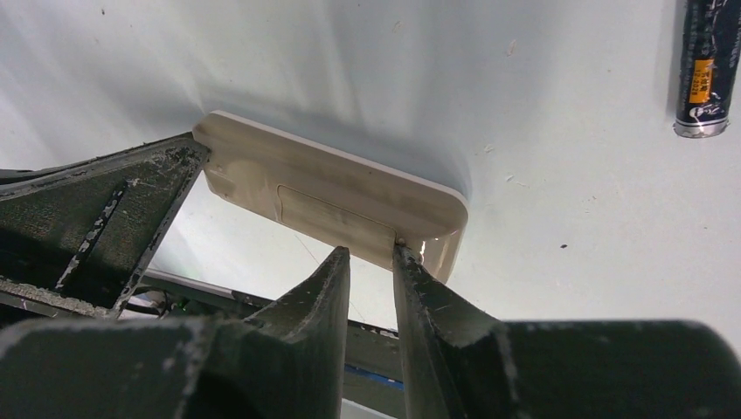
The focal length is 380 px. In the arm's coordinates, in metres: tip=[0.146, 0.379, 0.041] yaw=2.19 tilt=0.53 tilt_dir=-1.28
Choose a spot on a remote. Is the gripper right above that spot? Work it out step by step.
Remote: pixel (262, 161)
Going straight down, the gripper lands at: (376, 248)
Offset right in the picture ≈ -0.058 m
Offset up in the picture ≈ 0.022 m
Picture right, in the arm's axes = (cos(yaw), sin(yaw)) = (cos(2.19), sin(2.19)) = (-0.580, 0.814)
Picture up, in the arm's axes = (-sin(yaw), cos(yaw)) = (-0.814, -0.580)
Move = offset right · picture right + offset up · picture up = -0.058 · (-0.580, 0.814) + 0.022 · (-0.814, -0.580) = (0.016, -0.060) m
New position = tip + move = (0.146, 0.379) + (0.016, -0.060) = (0.162, 0.319) m
Distance to move = √(0.016² + (-0.060)²) = 0.062 m
Lined up (within 0.02 m)? 0.062 ≥ 0.02, so no
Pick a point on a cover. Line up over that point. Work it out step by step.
Cover: pixel (337, 214)
Going straight down, the gripper lands at: (376, 248)
Offset right in the picture ≈ -0.018 m
Offset up in the picture ≈ 0.011 m
Picture right, in the arm's axes = (cos(yaw), sin(yaw)) = (cos(2.19), sin(2.19)) = (-0.580, 0.814)
Picture up, in the arm's axes = (-sin(yaw), cos(yaw)) = (-0.814, -0.580)
Move = offset right · picture right + offset up · picture up = -0.018 · (-0.580, 0.814) + 0.011 · (-0.814, -0.580) = (0.001, -0.021) m
New position = tip + move = (0.146, 0.379) + (0.001, -0.021) = (0.147, 0.358) m
Distance to move = √(0.001² + (-0.021)²) = 0.021 m
Lined up already (within 0.02 m)? 0.021 ≥ 0.02, so no
